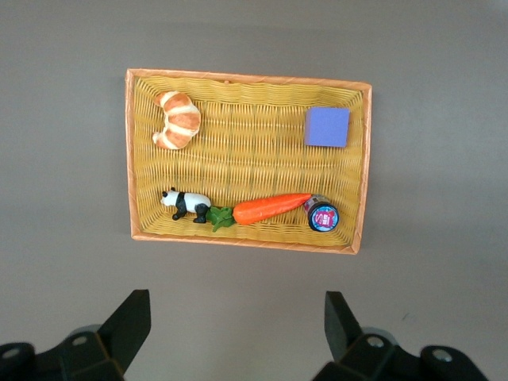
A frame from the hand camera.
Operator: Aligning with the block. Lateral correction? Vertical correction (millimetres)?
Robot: right: 123 millimeters; up: 145 millimeters
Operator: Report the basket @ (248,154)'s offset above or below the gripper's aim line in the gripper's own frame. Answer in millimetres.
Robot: up: 99 millimeters
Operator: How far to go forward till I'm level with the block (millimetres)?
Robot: 341 millimeters
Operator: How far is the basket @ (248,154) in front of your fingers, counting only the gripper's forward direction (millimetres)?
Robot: 408 millimeters
